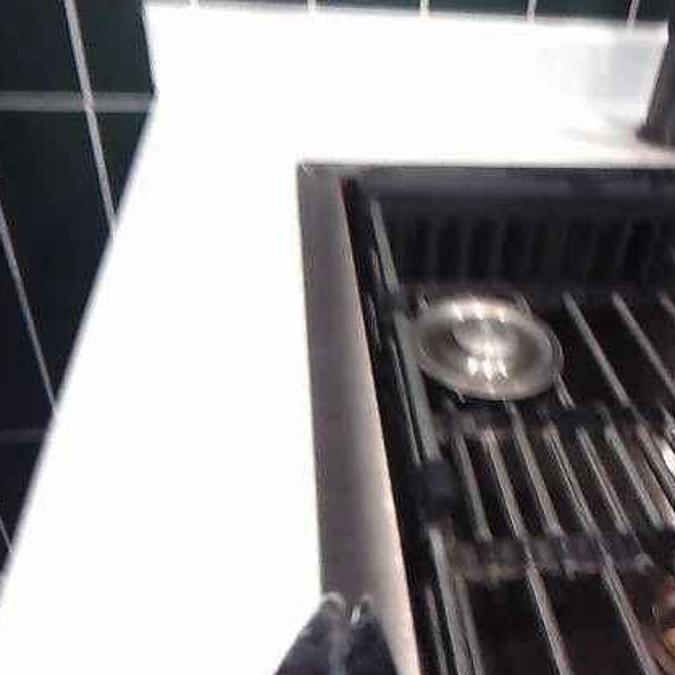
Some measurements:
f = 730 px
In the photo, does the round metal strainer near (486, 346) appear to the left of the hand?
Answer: no
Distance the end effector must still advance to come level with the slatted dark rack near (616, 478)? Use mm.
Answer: 209
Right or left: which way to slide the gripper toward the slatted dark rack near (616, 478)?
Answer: right
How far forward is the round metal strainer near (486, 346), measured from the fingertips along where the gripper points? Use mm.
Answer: 273
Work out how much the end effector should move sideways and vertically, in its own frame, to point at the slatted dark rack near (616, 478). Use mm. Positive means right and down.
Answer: 101, 150
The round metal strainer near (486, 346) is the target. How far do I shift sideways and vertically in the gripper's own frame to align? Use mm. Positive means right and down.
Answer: 43, 115
